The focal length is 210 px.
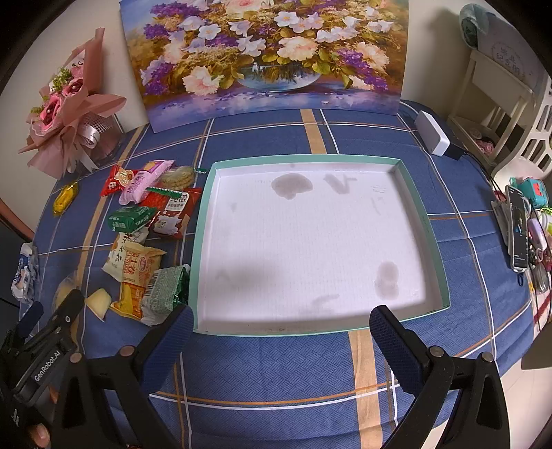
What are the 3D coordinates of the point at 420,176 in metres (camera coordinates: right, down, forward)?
(0.247, -0.117, 0.298)

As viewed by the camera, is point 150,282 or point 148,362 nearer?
point 148,362

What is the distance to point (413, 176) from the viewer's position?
0.298m

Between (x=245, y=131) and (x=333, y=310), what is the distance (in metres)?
0.343

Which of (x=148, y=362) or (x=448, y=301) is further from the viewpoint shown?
(x=448, y=301)

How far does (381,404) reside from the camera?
0.538 ft

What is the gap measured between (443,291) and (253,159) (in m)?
0.308

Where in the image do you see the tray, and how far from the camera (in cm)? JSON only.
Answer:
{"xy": [423, 221], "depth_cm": 23.7}

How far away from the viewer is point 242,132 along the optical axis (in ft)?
1.188

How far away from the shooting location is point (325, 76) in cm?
32.7

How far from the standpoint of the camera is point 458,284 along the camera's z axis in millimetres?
214

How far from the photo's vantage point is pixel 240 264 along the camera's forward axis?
24.5 cm

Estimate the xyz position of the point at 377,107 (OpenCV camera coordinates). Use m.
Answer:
(0.225, -0.309, 0.374)

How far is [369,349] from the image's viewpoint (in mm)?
196

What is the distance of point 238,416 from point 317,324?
13.8 centimetres

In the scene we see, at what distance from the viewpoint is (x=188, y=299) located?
8.41 inches

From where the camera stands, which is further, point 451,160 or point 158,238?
point 451,160

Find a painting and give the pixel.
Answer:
(269, 55)

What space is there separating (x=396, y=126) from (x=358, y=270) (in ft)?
1.176
